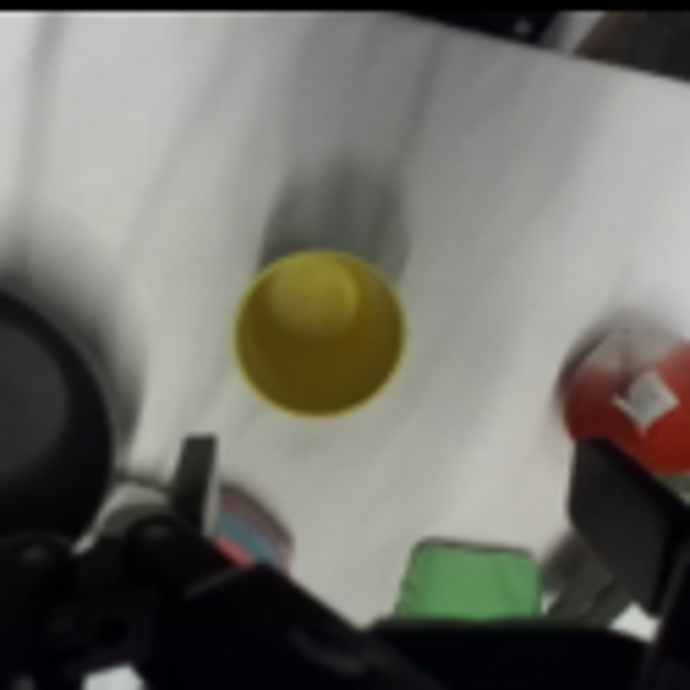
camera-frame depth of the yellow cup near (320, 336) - 37.8 cm.
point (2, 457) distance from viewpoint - 37.9 cm.
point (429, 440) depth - 41.0 cm.
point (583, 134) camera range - 37.3 cm.
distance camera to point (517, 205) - 37.9 cm.
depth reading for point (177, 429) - 39.1 cm.
